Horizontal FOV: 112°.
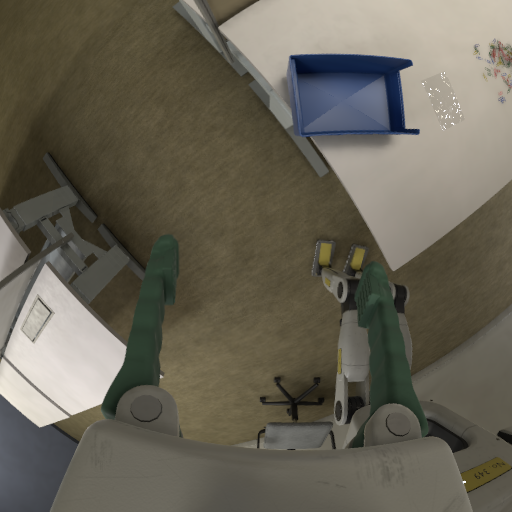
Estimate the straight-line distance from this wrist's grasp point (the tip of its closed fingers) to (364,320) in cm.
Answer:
7.0

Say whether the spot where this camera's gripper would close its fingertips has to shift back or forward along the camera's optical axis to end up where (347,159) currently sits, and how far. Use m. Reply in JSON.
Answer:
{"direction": "forward", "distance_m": 0.358}

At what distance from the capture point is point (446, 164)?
1.685 feet

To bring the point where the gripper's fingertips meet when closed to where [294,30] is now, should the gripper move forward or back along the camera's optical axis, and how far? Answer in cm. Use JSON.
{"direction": "forward", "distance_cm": 23.6}

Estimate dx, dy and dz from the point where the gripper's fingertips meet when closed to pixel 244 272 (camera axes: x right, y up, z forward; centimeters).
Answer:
(-7.7, -8.7, 133.9)

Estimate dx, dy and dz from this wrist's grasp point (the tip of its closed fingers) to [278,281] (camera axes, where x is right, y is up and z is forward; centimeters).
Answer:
(12.2, -14.2, 135.5)

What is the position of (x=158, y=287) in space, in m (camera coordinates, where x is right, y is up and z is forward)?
(-0.047, -0.015, 0.121)

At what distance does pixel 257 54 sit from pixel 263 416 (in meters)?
2.64

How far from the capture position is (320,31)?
1.343 ft

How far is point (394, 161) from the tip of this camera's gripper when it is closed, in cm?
52.3

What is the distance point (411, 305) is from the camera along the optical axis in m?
1.58

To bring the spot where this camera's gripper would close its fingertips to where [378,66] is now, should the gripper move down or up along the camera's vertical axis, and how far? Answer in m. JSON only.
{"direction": "up", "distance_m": 0.387}

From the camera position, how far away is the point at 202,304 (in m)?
1.63

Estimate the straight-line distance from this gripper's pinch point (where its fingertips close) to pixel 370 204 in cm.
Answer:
49.6

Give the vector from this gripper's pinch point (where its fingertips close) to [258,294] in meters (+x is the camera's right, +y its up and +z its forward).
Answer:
(0.005, -0.225, 1.400)

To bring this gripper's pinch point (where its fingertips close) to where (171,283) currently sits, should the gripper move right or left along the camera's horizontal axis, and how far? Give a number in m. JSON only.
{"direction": "left", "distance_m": 0.057}

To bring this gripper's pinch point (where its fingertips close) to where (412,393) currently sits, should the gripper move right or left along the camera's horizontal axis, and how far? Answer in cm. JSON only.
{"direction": "right", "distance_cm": 4.8}

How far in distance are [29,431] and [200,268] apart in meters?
4.90

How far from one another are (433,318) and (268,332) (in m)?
1.26

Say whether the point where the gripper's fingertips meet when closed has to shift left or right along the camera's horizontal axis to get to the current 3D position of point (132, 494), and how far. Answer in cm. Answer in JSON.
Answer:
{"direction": "left", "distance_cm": 3.4}
